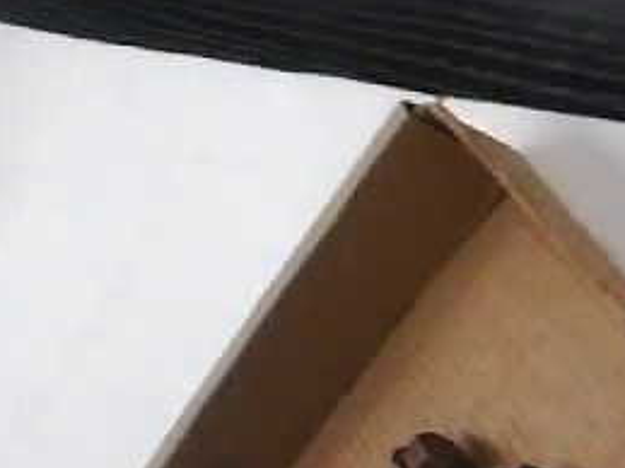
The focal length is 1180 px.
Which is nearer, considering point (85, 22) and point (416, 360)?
point (416, 360)

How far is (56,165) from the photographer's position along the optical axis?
50.2cm

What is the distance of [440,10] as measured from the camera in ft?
1.119

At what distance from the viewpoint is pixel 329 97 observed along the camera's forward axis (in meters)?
0.372

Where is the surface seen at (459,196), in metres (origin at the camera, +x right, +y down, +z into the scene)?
(0.037, -0.010, 0.298)

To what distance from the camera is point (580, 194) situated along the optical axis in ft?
0.939

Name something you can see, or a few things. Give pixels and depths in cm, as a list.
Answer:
- box (300, 334): 31.0 cm

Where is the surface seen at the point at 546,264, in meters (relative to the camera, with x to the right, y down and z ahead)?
(0.057, 0.007, 0.286)

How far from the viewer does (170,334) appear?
1.352ft

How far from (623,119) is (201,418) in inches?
5.31

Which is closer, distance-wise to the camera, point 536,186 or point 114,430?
point 536,186

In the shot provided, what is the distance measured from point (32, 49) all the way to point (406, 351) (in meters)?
0.284

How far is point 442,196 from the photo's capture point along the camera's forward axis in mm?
296

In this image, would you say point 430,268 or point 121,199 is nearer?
point 430,268

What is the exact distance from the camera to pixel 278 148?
387 millimetres

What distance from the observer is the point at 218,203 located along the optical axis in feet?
1.335

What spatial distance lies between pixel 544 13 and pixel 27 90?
284 mm

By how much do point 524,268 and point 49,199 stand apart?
0.858ft
